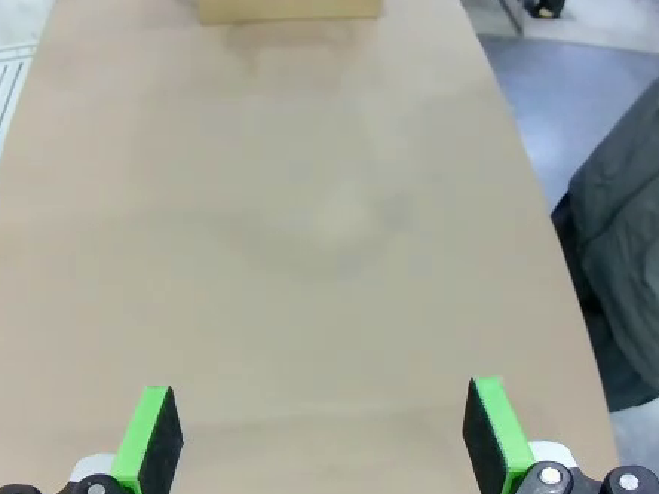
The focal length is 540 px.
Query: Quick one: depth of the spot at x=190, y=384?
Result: 43.0 cm
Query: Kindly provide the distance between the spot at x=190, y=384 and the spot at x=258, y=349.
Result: 6.5 cm
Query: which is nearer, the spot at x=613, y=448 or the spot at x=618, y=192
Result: the spot at x=613, y=448
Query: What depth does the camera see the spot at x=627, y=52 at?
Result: 226.1 cm
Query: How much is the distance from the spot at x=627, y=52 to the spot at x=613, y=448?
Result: 247.0 cm
